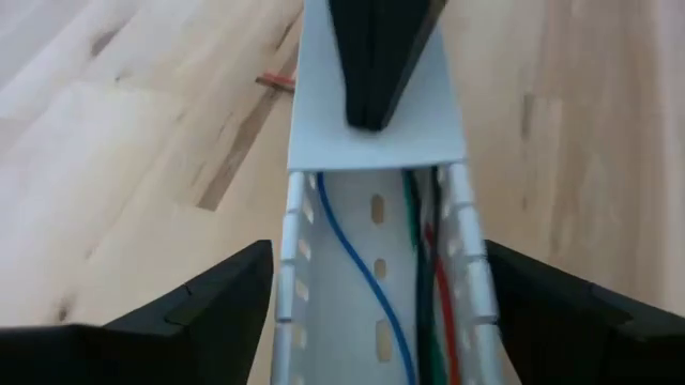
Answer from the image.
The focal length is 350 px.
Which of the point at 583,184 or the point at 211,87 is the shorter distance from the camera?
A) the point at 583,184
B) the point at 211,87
A
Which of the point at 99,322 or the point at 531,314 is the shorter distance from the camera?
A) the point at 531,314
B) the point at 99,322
A
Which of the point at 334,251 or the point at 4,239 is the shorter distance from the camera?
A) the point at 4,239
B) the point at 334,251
B
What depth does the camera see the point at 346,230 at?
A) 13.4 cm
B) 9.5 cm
A
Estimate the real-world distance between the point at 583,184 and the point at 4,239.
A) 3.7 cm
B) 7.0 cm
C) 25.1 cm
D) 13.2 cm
C
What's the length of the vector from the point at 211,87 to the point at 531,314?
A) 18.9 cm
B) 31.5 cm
A
